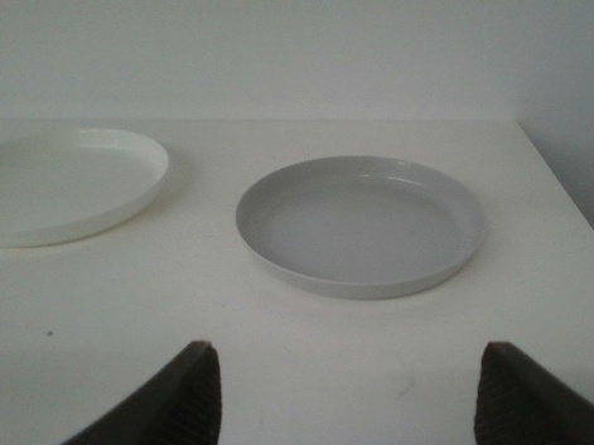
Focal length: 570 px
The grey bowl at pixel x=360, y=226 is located three hundred thirty-three millimetres from the end effector's fingertips.
